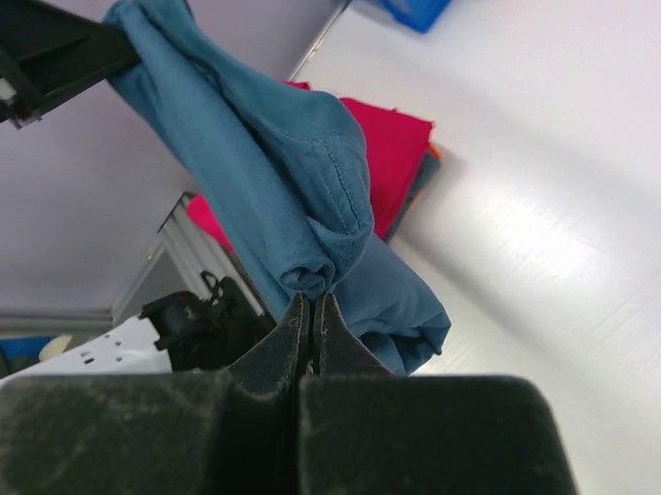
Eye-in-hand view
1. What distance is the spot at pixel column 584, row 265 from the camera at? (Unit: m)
0.356m
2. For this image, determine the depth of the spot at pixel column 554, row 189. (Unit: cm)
38.1cm
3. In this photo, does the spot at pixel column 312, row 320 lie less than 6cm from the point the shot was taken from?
no
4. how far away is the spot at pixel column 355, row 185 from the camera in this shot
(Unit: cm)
14.8cm
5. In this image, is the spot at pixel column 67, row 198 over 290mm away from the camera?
yes
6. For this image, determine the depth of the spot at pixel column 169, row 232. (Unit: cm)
69.4cm
